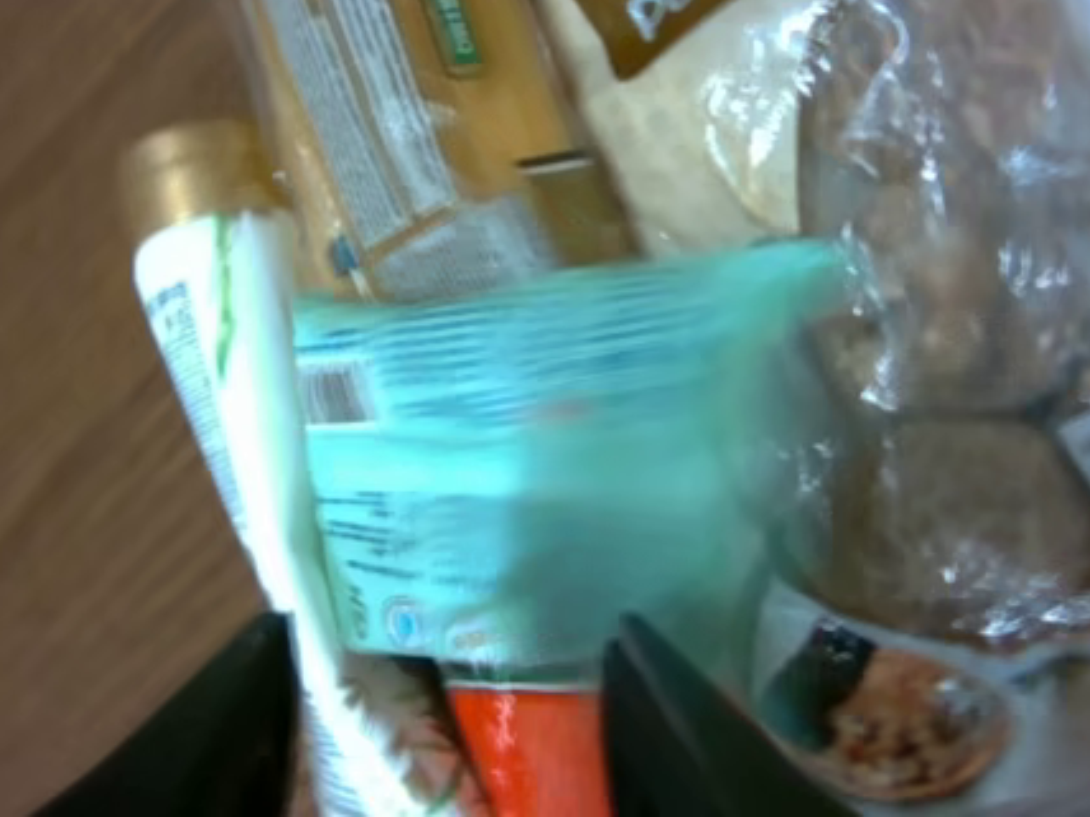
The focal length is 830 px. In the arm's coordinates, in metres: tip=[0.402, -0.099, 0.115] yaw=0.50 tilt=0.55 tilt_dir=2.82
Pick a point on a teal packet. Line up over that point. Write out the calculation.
Teal packet: pixel (571, 421)
Spot straight below the gripper: (579, 533)
Offset right in the image ≈ -0.002 m
Offset up in the image ≈ 0.021 m
Image right, in the arm's axes = (cos(yaw), sin(yaw)) = (cos(0.50), sin(0.50)) = (0.878, 0.479)
Image up, in the arm's axes = (-sin(yaw), cos(yaw)) = (-0.479, 0.878)
Move = offset right * image right + offset up * image up = -0.002 * (0.878, 0.479) + 0.021 * (-0.479, 0.878) = (-0.012, 0.017) m
New position = tip + move = (0.402, -0.099) + (-0.012, 0.017) = (0.390, -0.082) m
Distance to move = sqrt((-0.012)^2 + 0.017^2) = 0.021 m
Lined up already (within 0.02 m)? 0.021 >= 0.02, so no
